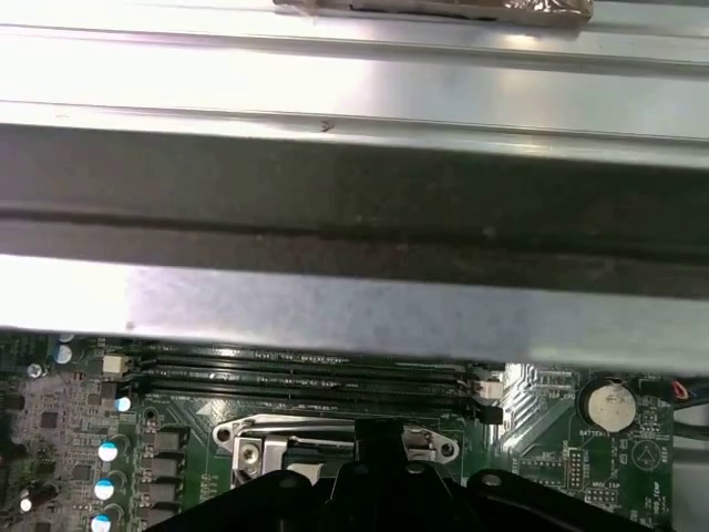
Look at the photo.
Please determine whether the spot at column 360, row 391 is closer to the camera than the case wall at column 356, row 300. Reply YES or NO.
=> NO
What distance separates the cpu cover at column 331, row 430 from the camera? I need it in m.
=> Approximately 0.182 m.
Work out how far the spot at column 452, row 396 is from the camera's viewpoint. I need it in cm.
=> It's roughly 18.3 cm from the lens.
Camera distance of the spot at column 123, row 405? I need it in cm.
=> Estimated at 17.7 cm.
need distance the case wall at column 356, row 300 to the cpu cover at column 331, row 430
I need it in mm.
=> About 156 mm, straight-line.
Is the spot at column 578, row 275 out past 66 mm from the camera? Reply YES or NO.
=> NO
